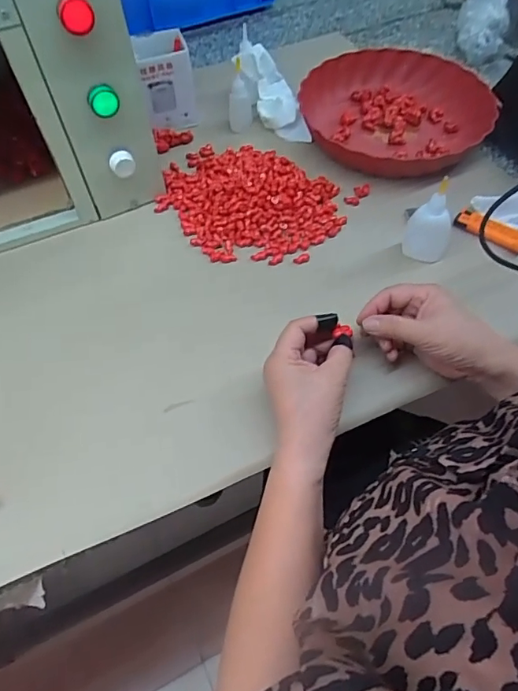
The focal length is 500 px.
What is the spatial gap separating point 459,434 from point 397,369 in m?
0.133

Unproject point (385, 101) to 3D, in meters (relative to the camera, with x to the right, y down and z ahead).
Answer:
(0.179, -0.346, 0.705)

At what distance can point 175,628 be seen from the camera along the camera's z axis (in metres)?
1.002

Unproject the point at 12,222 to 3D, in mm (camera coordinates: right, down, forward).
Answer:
(-289, -145, 584)

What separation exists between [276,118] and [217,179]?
142 millimetres

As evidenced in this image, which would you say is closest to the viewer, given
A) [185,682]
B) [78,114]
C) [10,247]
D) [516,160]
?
[78,114]

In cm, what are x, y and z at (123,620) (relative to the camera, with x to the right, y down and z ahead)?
(-27.2, 55.4, 100.0)

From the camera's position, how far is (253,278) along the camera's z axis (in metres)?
0.552

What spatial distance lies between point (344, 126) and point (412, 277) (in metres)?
0.257

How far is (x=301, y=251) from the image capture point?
55.7 centimetres

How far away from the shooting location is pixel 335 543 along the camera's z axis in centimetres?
32.2

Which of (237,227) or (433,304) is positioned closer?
(433,304)

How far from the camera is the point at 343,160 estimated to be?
2.087 ft

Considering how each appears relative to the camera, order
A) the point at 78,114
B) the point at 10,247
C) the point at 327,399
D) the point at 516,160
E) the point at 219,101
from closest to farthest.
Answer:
the point at 327,399, the point at 78,114, the point at 10,247, the point at 516,160, the point at 219,101

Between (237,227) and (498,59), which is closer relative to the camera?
(237,227)

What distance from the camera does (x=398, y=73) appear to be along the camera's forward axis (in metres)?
0.719

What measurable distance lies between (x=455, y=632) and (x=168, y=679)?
3.236ft

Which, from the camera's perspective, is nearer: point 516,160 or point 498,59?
point 516,160

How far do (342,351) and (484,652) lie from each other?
0.270 metres

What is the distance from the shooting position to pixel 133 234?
589 mm

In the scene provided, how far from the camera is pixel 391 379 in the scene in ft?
1.546

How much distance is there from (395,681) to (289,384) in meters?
0.232

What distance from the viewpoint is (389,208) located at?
0.599 meters
